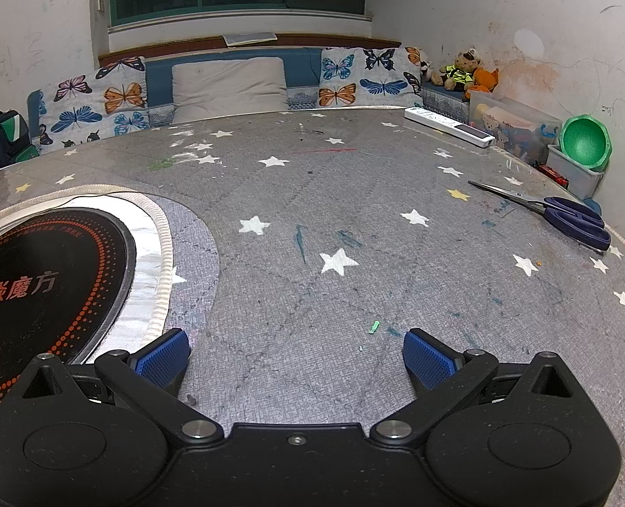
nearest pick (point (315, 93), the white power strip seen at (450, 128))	The white power strip seen at (450, 128).
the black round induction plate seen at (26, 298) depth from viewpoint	17.2 cm.
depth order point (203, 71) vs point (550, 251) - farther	Point (203, 71).
